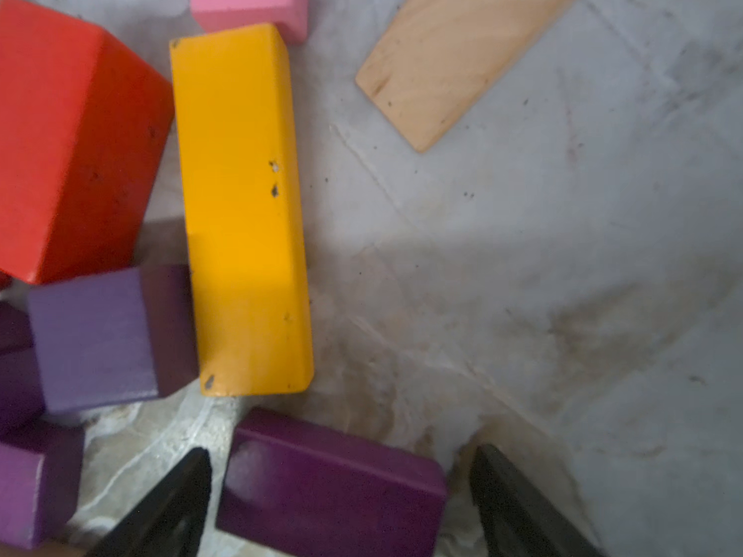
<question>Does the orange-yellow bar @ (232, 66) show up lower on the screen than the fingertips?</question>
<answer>No</answer>
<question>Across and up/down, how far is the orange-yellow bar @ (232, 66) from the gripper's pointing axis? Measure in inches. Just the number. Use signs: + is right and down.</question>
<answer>[-1.2, -3.7]</answer>
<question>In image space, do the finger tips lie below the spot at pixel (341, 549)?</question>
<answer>No</answer>
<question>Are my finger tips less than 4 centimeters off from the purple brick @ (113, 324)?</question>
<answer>No</answer>
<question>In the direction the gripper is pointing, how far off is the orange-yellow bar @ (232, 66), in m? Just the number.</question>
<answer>0.036</answer>
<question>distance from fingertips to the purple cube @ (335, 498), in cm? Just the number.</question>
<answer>0.9</answer>
